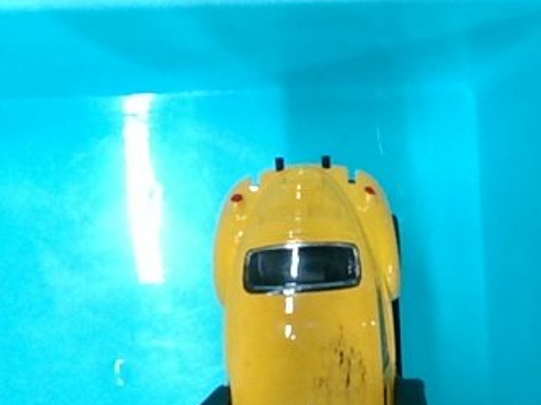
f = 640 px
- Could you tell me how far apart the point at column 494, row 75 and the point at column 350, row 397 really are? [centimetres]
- 14.6 cm
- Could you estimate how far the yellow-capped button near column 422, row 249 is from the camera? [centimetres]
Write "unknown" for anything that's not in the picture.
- unknown
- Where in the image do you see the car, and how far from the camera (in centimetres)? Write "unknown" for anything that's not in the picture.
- column 312, row 364, 13.8 cm
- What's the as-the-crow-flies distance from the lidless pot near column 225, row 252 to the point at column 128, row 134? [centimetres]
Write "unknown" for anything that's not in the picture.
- unknown
